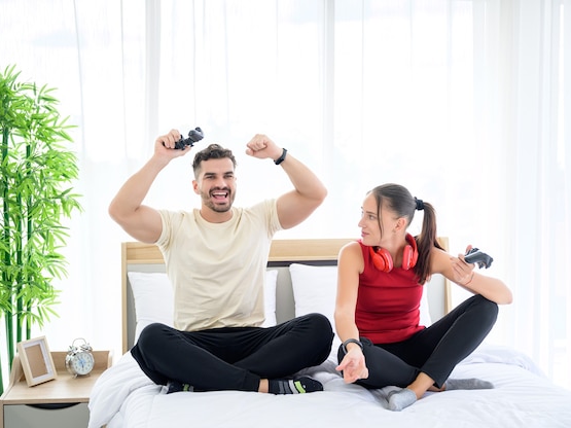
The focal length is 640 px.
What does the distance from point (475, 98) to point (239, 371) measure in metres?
2.30

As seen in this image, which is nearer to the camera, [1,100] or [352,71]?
[1,100]

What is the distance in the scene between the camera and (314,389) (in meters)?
2.19

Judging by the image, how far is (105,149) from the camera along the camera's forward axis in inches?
135

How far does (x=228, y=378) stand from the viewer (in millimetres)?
2169

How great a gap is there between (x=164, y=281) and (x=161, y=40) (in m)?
1.31

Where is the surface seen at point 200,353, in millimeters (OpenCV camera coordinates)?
(-291, 475, 2188)

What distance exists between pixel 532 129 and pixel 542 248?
70 cm

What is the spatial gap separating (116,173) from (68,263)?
1.83 ft

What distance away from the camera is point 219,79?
138 inches

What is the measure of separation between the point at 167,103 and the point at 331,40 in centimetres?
99

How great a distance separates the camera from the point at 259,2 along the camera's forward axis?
11.6 ft

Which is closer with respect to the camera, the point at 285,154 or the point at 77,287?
the point at 285,154

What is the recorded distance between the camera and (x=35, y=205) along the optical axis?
9.71ft

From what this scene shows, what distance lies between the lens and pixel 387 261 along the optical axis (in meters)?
2.41

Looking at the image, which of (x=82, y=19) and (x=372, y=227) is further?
(x=82, y=19)

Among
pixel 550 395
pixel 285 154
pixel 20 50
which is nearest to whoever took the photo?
pixel 550 395

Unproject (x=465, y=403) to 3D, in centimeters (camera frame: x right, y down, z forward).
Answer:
(56, 59, 201)

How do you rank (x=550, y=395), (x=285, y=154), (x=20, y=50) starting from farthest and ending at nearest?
(x=20, y=50), (x=285, y=154), (x=550, y=395)

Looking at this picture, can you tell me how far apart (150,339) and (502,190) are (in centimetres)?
240

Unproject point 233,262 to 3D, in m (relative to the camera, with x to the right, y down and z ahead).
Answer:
(-0.21, 0.19, 2.54)

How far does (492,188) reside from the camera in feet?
12.4

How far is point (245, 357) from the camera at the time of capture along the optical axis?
2.37 m
